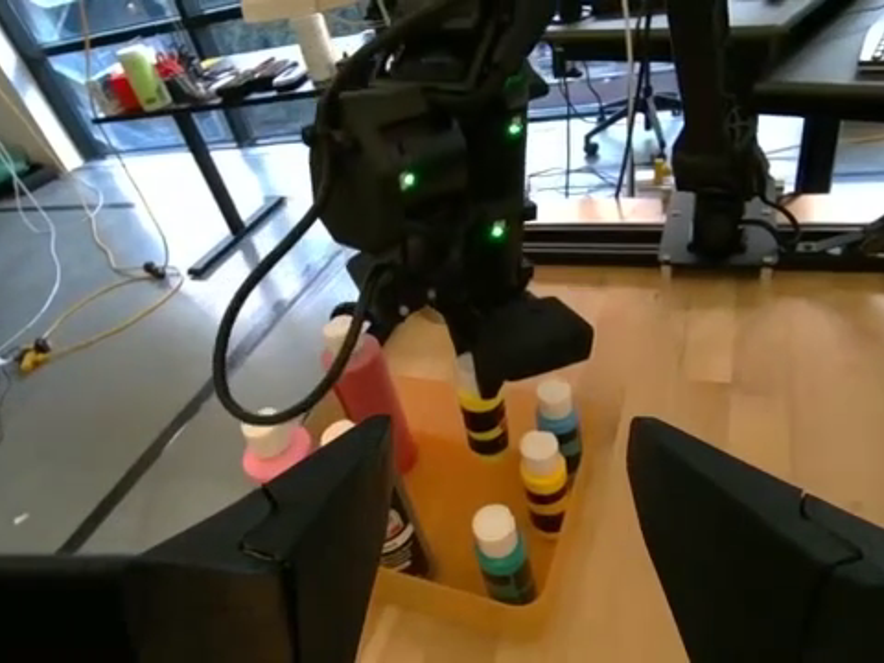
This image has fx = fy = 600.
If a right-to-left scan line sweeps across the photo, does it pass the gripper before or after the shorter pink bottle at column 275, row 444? Before
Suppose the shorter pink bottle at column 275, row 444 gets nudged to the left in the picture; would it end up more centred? No
